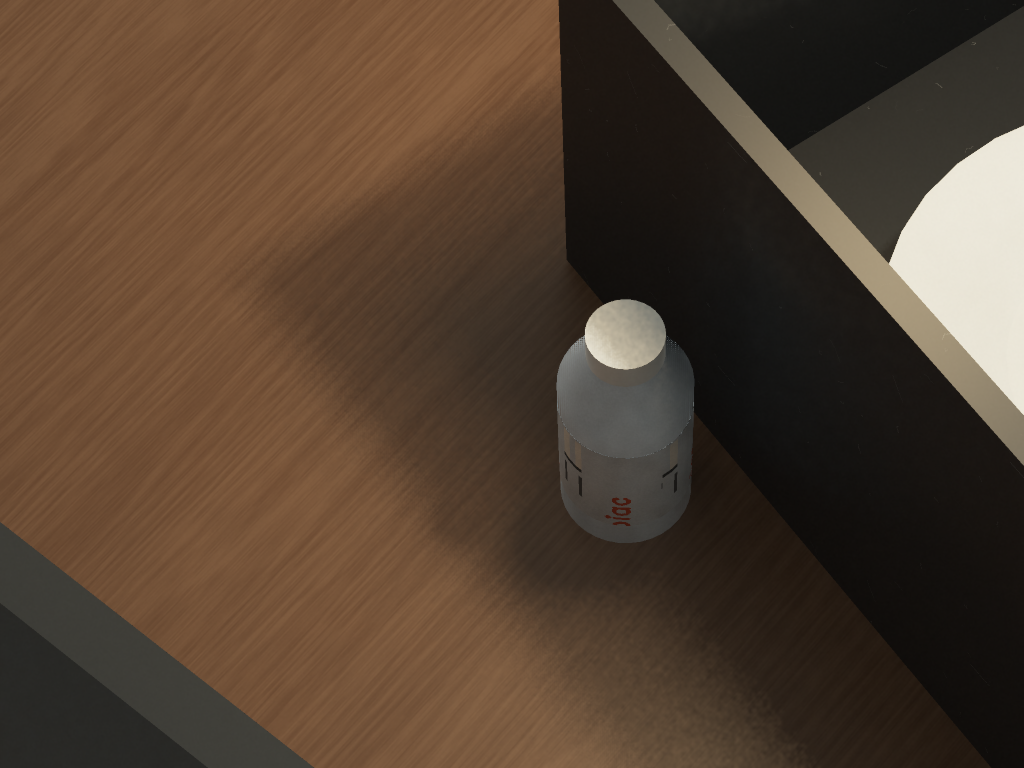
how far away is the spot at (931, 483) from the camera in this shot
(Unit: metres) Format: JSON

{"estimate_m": 1.23}

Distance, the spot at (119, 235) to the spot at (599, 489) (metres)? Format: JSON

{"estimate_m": 0.25}

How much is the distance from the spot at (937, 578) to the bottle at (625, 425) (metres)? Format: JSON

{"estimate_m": 0.13}

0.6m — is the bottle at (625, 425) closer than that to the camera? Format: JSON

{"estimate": false}

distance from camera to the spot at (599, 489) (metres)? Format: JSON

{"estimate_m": 1.36}

